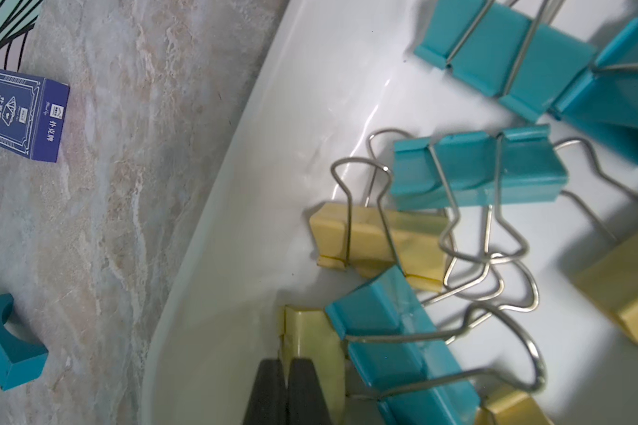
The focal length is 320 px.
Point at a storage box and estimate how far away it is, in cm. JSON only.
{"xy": [26, 99], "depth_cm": 24.9}
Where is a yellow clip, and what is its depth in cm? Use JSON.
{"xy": [418, 228], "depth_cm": 11.8}
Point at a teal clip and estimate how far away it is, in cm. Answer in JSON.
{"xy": [16, 359], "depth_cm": 23.7}
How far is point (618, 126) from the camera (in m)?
0.096
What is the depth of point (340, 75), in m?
0.142
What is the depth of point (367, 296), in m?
0.113
